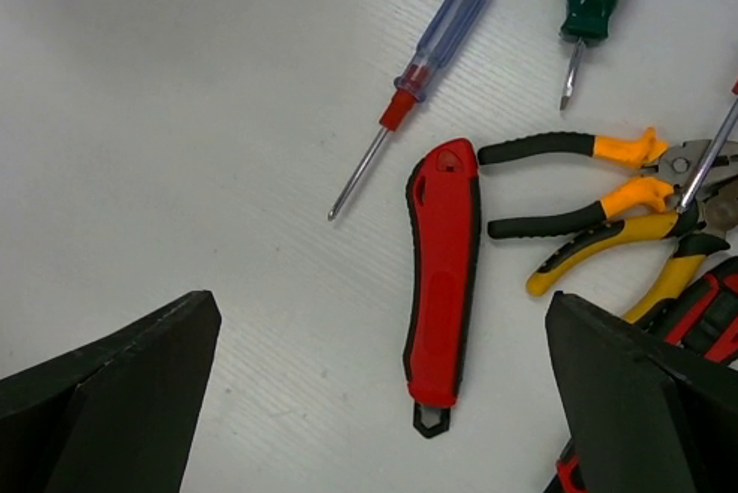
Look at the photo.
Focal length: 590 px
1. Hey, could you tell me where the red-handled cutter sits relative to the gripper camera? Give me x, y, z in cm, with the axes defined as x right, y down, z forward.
(3.4, 2.7, 30.8)
